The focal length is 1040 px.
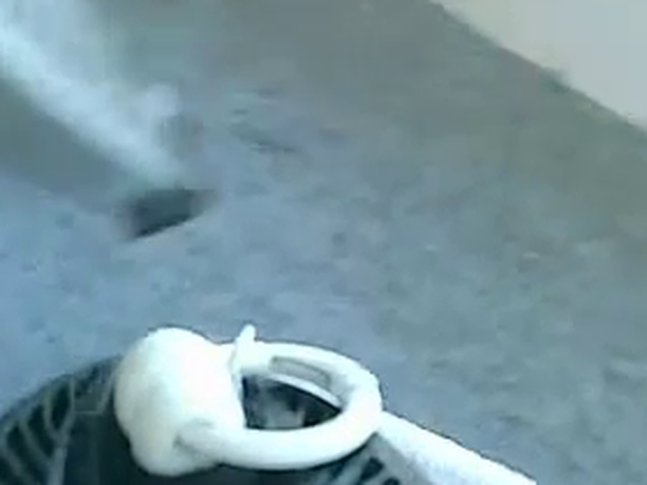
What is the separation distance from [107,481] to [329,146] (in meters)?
0.379

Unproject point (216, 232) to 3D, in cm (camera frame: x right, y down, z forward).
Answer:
(-4.4, -0.4, 42.1)

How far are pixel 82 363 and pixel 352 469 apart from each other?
0.864 feet

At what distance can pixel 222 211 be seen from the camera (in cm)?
43.3

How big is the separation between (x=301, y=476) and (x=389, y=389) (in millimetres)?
274

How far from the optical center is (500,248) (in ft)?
1.490

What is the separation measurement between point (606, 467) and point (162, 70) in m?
0.273

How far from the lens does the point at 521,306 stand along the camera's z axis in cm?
42.9

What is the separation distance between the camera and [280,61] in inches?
21.00

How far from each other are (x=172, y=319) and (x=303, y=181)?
0.108m

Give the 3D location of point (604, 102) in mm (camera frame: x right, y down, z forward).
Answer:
(151, -76, 570)

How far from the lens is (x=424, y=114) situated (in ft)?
1.722

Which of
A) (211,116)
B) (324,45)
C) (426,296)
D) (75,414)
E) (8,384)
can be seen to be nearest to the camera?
(75,414)

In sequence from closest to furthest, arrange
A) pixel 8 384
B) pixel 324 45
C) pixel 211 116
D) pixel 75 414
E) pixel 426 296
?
pixel 75 414 < pixel 8 384 < pixel 426 296 < pixel 211 116 < pixel 324 45

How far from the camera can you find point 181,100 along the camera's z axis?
48.8 centimetres

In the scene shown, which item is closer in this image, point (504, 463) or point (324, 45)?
point (504, 463)

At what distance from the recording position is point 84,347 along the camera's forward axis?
0.361 metres

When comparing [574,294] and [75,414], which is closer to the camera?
[75,414]

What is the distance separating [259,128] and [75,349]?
166 mm

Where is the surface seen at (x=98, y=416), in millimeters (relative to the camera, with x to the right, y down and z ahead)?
(-25, 20, 116)

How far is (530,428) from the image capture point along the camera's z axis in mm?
379

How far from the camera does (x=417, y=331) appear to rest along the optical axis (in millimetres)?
404

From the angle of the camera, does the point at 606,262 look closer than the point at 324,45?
Yes
